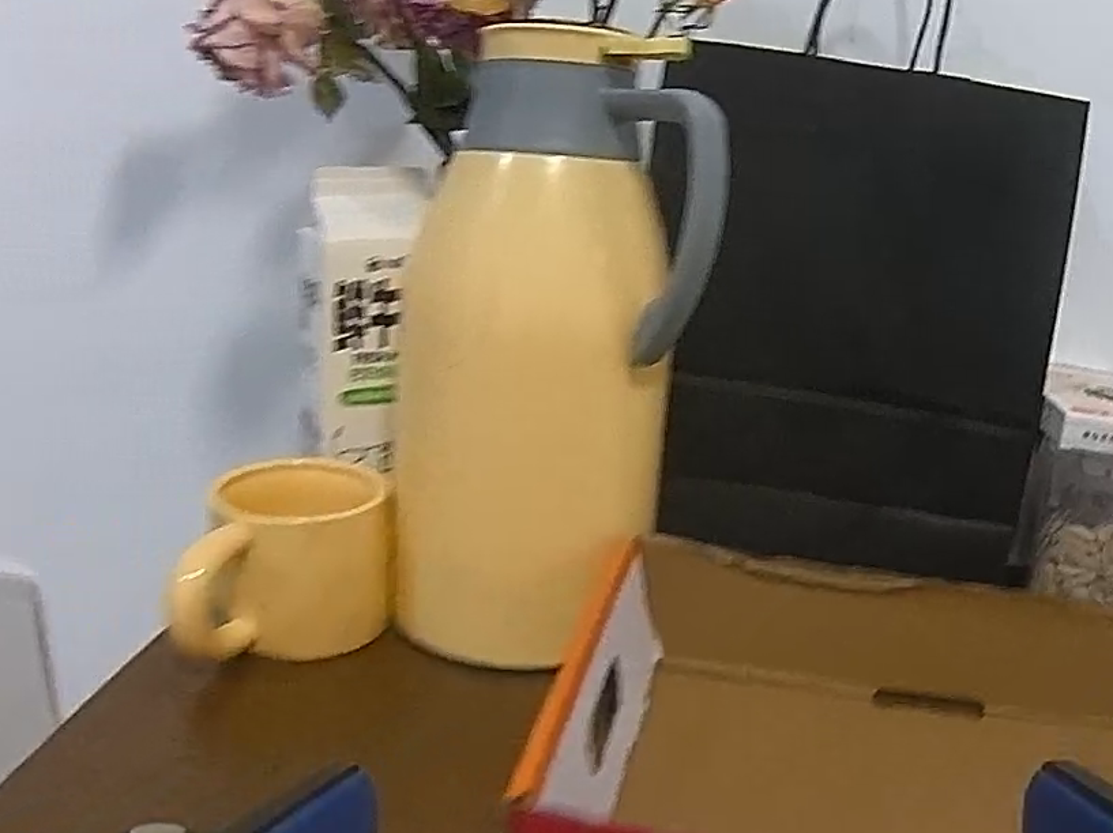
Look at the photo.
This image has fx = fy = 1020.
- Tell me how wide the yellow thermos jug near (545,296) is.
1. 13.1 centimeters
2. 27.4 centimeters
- 1
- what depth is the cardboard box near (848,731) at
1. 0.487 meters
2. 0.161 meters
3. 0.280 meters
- 1
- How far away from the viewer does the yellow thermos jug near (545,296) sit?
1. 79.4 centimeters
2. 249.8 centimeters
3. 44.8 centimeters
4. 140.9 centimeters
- 3
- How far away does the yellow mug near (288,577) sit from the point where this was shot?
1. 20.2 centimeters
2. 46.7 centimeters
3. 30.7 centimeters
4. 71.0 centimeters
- 2
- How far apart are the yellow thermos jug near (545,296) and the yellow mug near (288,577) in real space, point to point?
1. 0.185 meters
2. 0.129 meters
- 1
